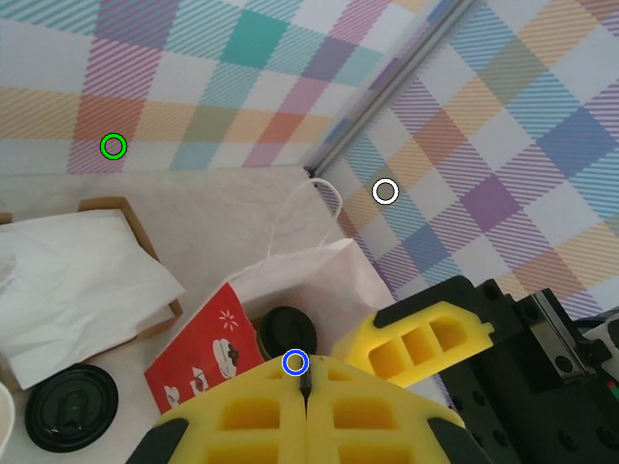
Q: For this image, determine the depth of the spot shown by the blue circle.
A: 8.4cm
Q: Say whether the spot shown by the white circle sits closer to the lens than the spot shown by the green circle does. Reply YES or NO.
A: NO
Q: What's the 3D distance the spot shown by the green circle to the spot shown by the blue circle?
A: 63.7cm
